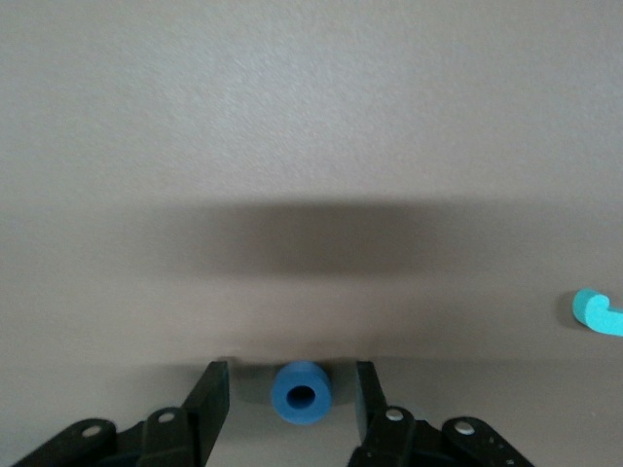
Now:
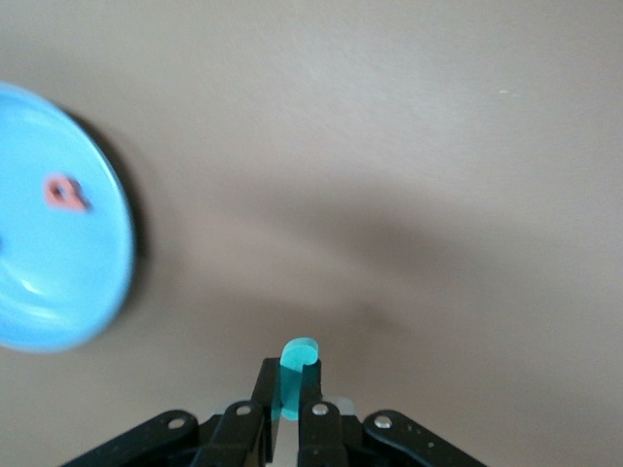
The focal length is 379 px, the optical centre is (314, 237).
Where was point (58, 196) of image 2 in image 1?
out of view
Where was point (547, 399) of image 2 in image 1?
[580, 222]
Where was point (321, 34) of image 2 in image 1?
out of view
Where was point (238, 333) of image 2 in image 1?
[21, 334]
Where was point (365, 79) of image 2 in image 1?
out of view
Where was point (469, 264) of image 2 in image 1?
[346, 29]
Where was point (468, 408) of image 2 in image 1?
[461, 296]
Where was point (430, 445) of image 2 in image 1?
on the gripper
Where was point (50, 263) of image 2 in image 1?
out of view
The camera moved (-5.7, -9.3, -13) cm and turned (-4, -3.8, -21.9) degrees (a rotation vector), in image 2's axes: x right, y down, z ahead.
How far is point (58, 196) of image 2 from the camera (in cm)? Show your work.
Same point in image 1: out of view, so can't triangulate
Depth by eye ≈ 28.5 cm
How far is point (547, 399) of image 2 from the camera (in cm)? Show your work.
Same point in image 1: (580, 222)
Lens distortion: small
Without the rotation = (580, 222) rotated by (4, 3.8, 21.9) degrees = (608, 305)
Disparity in y = 305 - 399 = -94 px
Pixels from centre = 305 - 237 = 68 px
Depth = (focal length × move down - pixels from centre × move ahead) / disparity = (379 × (-9.3) - 68 × (-13)) / (-94) = (-3524.7 - (-884)) / (-94) = -2640.7 / (-94) = 28.1 cm
